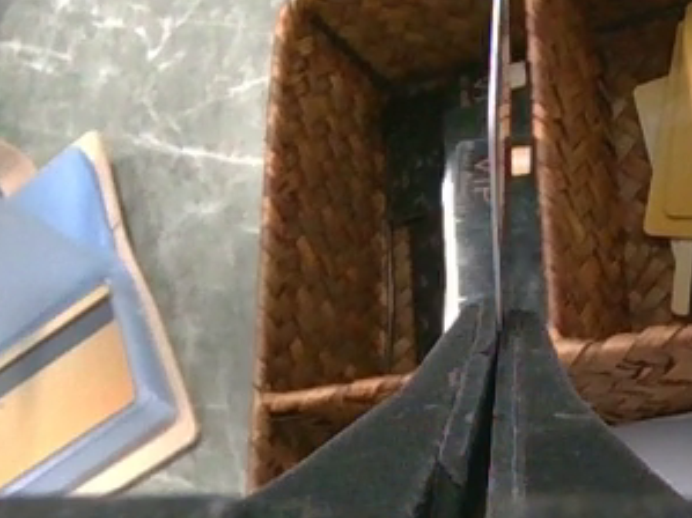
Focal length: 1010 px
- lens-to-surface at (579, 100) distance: 33.1 cm
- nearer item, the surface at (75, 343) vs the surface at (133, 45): the surface at (75, 343)
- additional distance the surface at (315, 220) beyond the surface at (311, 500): 27.3 cm
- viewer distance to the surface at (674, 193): 33.3 cm
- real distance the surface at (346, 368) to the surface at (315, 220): 5.2 cm
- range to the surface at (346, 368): 35.1 cm
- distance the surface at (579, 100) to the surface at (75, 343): 23.5 cm
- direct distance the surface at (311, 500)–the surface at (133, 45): 46.7 cm
